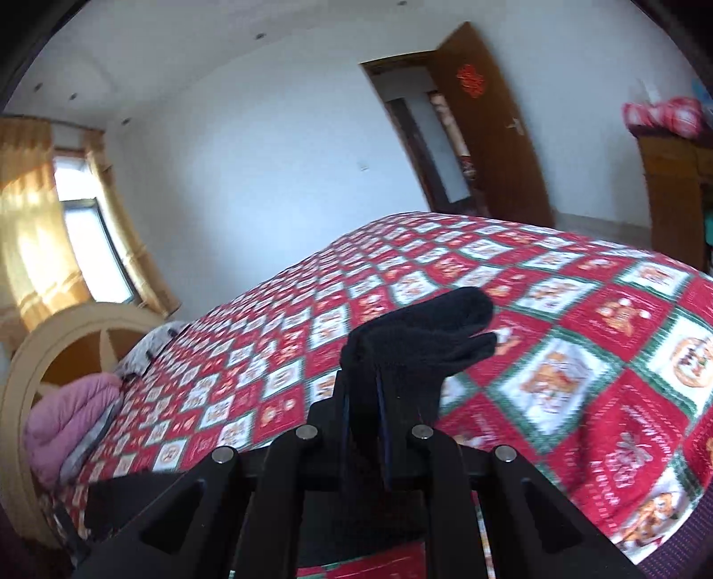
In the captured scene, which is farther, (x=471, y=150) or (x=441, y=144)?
(x=441, y=144)

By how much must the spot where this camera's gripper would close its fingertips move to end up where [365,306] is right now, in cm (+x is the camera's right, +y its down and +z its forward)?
(1.2, -3.7, 45.9)

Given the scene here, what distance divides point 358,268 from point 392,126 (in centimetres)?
205.1

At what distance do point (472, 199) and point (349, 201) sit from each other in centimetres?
258.6

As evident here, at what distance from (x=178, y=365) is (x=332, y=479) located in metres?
1.05

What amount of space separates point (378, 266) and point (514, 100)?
2.10 m

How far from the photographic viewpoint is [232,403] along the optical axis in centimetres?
47.0

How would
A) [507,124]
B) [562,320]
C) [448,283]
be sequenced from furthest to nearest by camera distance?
[507,124], [448,283], [562,320]

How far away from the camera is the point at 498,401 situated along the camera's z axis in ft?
0.64

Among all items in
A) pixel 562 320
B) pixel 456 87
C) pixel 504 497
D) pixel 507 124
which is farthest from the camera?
pixel 456 87

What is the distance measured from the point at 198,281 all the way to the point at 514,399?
2708 millimetres

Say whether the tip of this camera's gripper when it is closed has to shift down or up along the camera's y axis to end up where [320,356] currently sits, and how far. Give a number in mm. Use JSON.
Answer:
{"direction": "down", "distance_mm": 50}

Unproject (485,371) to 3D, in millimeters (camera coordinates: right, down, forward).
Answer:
(120, 61, 236)

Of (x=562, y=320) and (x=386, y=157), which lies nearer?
(x=562, y=320)

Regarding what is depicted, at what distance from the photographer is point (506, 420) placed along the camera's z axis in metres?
0.17

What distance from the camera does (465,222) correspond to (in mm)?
834

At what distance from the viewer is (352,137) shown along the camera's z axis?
2144mm

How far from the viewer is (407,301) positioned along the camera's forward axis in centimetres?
52.1

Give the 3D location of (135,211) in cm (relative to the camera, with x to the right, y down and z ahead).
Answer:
(-222.0, -94.5, 191.2)

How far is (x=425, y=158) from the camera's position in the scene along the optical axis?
11.292ft

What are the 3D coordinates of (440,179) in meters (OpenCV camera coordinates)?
(1.195, -1.887, 3.614)

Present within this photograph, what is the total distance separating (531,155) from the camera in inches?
66.49

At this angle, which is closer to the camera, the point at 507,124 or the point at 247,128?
the point at 507,124

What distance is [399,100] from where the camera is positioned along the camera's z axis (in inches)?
124.82

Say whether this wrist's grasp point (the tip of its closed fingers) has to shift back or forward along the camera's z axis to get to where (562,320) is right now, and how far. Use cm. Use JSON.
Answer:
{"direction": "forward", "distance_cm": 8.2}

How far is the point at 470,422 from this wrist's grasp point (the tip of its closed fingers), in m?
0.12

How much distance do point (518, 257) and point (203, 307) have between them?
105.16 inches
